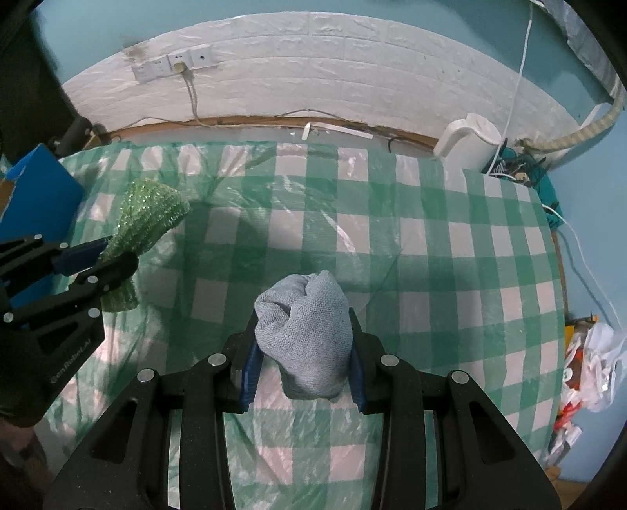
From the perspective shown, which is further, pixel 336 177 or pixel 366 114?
pixel 366 114

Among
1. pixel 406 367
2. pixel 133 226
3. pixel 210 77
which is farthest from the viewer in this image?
pixel 210 77

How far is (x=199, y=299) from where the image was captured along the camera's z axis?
7.52 inches

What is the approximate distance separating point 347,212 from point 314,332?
149mm

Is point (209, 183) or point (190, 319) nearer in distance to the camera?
point (190, 319)

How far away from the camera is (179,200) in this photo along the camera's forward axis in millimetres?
146

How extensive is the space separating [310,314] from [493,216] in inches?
9.87

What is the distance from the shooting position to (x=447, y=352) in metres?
0.173

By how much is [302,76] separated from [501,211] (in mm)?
644

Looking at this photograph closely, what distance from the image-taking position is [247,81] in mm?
604

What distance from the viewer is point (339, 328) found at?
90mm

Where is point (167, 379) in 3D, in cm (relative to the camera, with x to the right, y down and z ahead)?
(-4.6, 4.3, 6.5)

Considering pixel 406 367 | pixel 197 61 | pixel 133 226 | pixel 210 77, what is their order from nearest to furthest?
1. pixel 406 367
2. pixel 133 226
3. pixel 197 61
4. pixel 210 77

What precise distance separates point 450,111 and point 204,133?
2.824 feet

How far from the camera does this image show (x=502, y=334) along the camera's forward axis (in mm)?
169

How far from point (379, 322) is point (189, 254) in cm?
17.6

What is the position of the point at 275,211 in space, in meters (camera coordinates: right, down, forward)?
(-0.025, -0.038, 0.215)

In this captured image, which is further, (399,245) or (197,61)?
(197,61)

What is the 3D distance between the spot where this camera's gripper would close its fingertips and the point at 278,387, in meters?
0.081

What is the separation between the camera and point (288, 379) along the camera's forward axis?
0.294 feet

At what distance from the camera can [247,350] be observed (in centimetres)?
8.1

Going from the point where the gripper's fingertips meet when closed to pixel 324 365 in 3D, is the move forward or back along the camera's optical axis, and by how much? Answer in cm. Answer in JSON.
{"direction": "back", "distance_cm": 4.4}

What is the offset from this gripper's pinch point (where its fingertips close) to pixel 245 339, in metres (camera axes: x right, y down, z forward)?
(-0.023, -0.004, -0.041)

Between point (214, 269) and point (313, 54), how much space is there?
0.647 m

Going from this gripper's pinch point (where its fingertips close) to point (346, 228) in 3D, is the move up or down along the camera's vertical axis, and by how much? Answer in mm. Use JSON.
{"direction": "up", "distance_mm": 59}

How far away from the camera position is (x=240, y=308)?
7.51 inches

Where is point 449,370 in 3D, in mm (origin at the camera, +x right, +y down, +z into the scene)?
(129, 103, 167)
